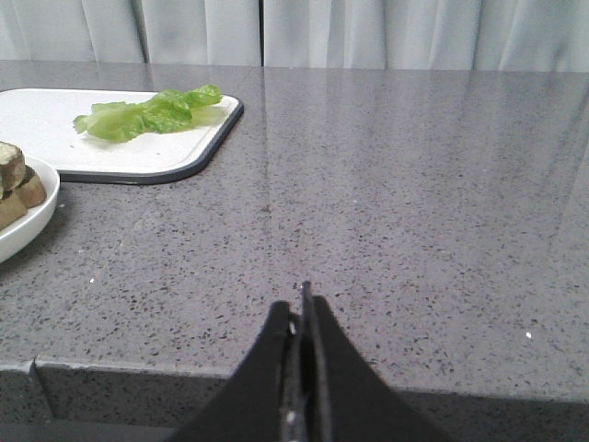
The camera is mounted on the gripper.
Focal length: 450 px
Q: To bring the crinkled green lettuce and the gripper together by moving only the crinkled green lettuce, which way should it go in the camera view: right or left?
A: right
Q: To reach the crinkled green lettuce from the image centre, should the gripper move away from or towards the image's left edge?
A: towards
